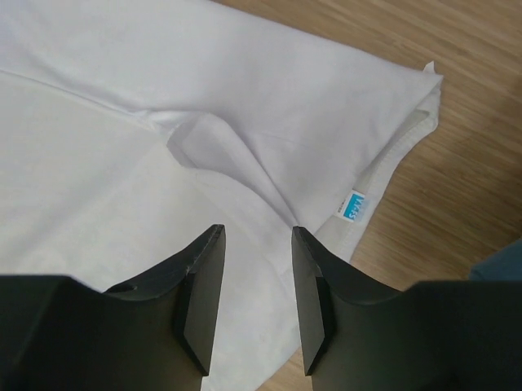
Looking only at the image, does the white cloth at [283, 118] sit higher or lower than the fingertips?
higher
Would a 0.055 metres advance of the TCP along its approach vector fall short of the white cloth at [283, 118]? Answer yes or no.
yes
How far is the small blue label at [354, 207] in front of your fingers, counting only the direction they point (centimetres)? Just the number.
8.1
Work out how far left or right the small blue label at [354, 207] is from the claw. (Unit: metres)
0.079 right
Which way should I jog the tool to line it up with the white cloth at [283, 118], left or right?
right
